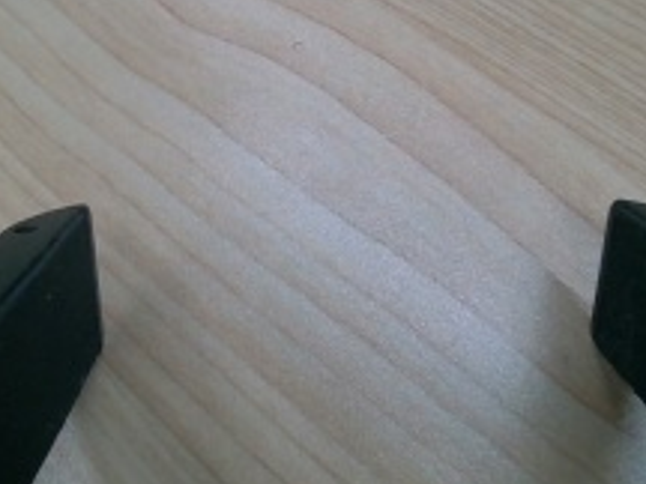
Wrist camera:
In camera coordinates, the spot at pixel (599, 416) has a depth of ten centimetres.
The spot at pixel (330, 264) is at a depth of eleven centimetres.
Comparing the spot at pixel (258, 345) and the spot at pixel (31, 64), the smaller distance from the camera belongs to the spot at pixel (258, 345).
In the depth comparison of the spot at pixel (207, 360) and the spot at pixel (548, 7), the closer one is the spot at pixel (207, 360).
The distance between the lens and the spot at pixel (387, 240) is eleven centimetres.
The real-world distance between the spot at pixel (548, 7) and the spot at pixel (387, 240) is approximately seven centimetres.
